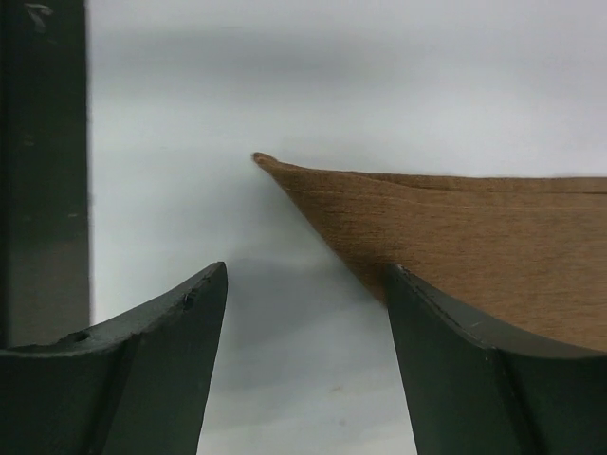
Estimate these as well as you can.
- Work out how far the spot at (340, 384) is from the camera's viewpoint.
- approximately 16.7 centimeters
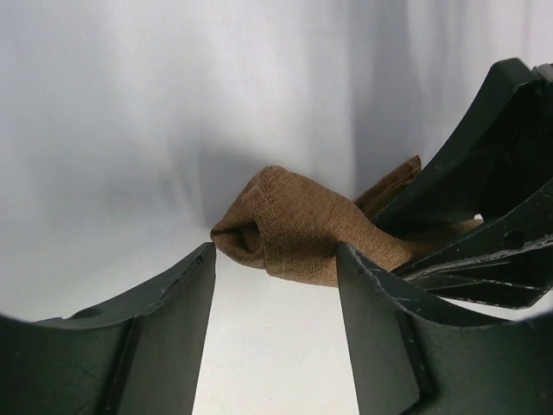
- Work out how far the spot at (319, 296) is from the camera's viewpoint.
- approximately 21.4 centimeters
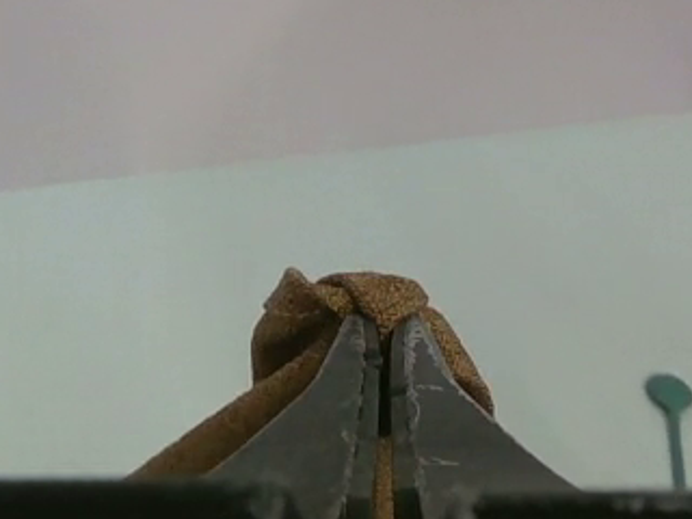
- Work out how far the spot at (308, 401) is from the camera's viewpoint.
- approximately 10.4 centimeters
